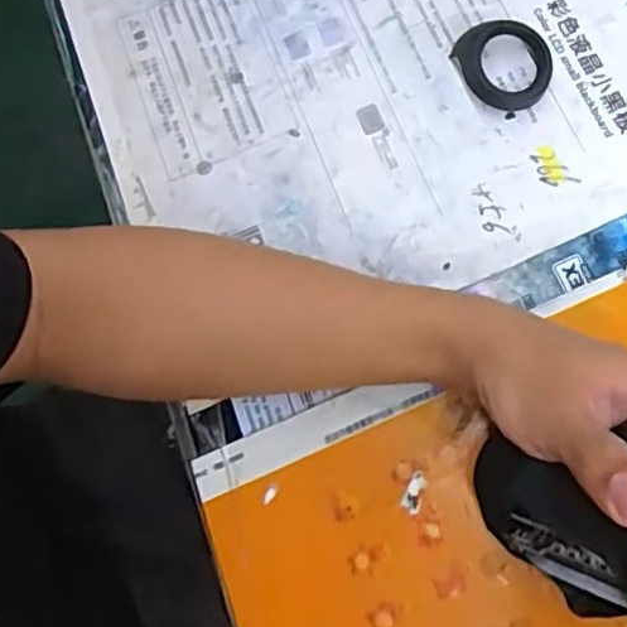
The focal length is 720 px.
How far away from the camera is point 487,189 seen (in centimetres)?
43.6

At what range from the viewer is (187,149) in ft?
1.58

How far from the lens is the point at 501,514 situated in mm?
358

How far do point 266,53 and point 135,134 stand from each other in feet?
0.34

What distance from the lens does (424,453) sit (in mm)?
430

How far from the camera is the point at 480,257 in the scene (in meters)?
0.43

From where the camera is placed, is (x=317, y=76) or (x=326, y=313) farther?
(x=317, y=76)

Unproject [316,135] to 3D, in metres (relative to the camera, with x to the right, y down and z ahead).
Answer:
(0.002, -0.119, 0.467)

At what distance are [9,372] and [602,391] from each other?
0.981ft

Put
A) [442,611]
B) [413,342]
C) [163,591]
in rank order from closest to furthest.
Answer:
1. [413,342]
2. [442,611]
3. [163,591]

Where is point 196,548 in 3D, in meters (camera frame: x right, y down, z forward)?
(-0.070, 0.144, 0.533)

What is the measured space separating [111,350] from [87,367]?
0.02m

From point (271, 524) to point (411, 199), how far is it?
0.20 metres

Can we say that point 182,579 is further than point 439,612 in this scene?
Yes

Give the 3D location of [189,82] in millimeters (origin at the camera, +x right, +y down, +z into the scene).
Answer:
(-84, -160, 489)

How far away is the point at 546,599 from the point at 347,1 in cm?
38.8

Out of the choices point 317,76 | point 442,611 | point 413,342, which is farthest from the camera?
point 317,76

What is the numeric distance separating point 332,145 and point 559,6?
0.608 ft

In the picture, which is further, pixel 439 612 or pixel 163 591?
pixel 163 591

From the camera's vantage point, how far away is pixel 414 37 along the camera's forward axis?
461 mm

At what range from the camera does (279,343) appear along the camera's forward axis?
0.39 meters

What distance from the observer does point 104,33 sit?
19.94 inches

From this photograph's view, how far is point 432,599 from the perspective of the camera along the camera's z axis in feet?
1.38
